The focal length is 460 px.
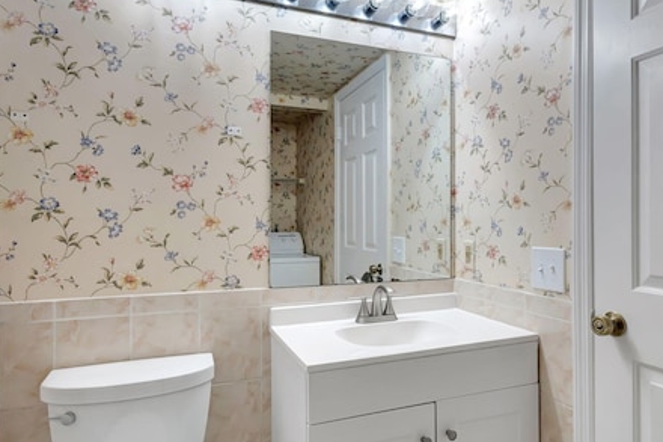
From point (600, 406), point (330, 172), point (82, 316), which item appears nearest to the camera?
point (600, 406)

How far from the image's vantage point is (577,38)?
48.9 inches

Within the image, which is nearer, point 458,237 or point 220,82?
point 220,82

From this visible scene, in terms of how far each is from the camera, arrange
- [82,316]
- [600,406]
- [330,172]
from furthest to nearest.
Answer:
[330,172] → [82,316] → [600,406]

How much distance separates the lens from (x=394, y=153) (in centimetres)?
181

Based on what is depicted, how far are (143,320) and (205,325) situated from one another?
0.19 metres

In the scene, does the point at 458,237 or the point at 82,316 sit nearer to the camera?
the point at 82,316

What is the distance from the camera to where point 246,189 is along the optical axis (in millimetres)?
1583

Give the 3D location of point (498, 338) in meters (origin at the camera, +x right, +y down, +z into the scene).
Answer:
(0.51, 0.36, 1.37)

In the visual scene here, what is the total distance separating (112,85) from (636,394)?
1.70 m

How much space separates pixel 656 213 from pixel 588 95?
1.23ft

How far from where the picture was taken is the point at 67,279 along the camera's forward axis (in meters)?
1.43

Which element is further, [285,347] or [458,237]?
[458,237]

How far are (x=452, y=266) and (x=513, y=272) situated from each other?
13.5 inches

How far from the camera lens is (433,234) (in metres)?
1.83

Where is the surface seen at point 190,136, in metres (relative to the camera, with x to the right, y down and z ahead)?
(-0.46, -0.28, 1.52)

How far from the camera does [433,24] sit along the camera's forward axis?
1796mm

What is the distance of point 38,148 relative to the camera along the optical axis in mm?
1396

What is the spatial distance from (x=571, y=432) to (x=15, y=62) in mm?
1936

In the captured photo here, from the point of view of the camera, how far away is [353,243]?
5.72 ft

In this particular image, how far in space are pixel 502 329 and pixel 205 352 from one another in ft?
3.20

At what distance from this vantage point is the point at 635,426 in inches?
43.4

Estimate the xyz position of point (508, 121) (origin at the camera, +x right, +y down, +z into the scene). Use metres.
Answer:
(0.61, -0.34, 1.53)
